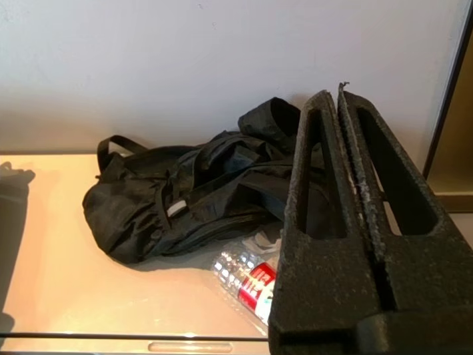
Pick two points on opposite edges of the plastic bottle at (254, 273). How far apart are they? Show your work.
Actual span ≈ 7.1 cm
Opposite edges: (235, 297), (265, 260)
Span in pixels = √((265 - 235)² + (297 - 260)²) = 48 px
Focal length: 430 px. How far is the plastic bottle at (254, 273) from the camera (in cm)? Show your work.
Depth = focal length × actual span / span in pixels = 430 × 7.1 / 48 = 63.6 cm
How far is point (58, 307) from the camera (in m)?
0.658
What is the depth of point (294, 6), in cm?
60.7
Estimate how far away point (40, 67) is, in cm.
71.8
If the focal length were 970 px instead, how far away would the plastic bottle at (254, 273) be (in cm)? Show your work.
Depth = focal length × actual span / span in pixels = 970 × 7.1 / 48 = 143.5 cm
